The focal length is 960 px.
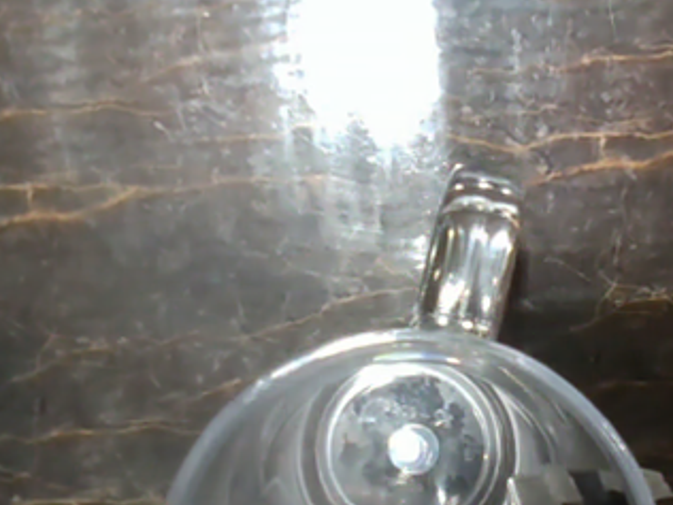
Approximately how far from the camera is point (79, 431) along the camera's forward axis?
0.460 meters

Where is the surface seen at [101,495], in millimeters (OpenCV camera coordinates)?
(-110, 114, 462)

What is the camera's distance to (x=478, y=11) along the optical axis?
42.3 centimetres

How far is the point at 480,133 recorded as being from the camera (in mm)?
428

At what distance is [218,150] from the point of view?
1.446ft

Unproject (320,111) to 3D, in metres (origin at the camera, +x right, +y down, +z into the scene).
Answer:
(-0.007, -0.063, 0.434)

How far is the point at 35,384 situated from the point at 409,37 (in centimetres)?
23.4

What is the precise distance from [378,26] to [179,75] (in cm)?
9.1

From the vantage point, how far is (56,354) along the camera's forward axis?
0.457 meters

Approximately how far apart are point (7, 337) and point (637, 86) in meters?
0.308

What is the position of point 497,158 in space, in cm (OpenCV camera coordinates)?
(7.2, -4.2, 42.8)

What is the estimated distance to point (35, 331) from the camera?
45.7cm

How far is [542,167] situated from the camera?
42.6 cm

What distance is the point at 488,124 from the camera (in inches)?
16.82

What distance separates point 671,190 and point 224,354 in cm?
21.6

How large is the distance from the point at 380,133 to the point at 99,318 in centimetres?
15.4

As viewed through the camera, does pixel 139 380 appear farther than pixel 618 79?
Yes

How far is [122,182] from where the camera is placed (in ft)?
1.464

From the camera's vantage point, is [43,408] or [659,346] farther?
[43,408]

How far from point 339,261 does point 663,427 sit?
16.8cm

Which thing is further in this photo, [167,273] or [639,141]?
[167,273]
